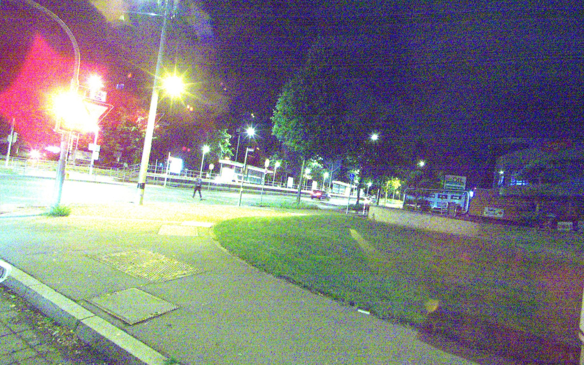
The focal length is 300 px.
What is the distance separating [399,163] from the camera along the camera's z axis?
142 feet

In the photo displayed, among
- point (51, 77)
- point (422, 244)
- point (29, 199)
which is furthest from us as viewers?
point (51, 77)

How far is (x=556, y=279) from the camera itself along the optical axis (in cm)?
505

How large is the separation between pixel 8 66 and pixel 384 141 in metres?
50.8

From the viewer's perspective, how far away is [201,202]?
19.8 metres

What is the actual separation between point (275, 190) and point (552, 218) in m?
46.2

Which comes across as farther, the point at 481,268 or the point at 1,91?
the point at 1,91

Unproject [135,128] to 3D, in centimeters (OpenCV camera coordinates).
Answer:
(-2349, -896, 4472)

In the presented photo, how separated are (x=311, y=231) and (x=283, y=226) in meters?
1.24

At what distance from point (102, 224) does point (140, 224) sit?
0.94m

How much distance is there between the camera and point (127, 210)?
10.7 meters

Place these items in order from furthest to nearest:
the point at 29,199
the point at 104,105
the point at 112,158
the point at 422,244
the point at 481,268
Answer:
the point at 112,158, the point at 29,199, the point at 104,105, the point at 422,244, the point at 481,268

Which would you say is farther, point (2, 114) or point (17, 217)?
point (2, 114)

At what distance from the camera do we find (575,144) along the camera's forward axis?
1555 inches

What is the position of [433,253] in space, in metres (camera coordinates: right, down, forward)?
(2.70, 1.16, 5.77)

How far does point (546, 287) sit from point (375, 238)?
113 inches

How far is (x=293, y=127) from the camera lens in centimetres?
2346

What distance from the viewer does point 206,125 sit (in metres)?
54.9

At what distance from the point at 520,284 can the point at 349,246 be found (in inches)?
111

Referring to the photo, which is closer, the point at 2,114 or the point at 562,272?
the point at 562,272

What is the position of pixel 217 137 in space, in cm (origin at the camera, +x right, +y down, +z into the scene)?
(-1413, -942, 5562)

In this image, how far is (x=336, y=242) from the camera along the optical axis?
6362 millimetres

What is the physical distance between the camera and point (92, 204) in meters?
11.9
